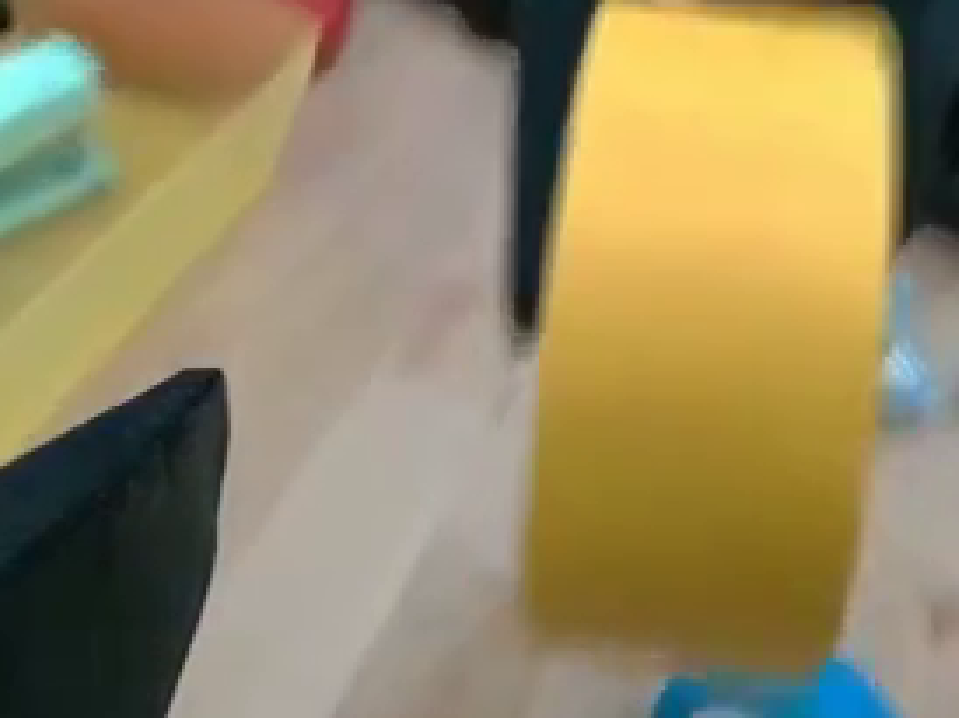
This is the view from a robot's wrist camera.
**Scanning this image right to left, as in Arabic, would you reach the yellow tape roll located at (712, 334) before or after the centre? Format: JSON**
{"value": "before"}

**Sorting detections by x descending, would the yellow tape roll come after or before an object sitting exactly at the image centre? Format: JSON**
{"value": "before"}

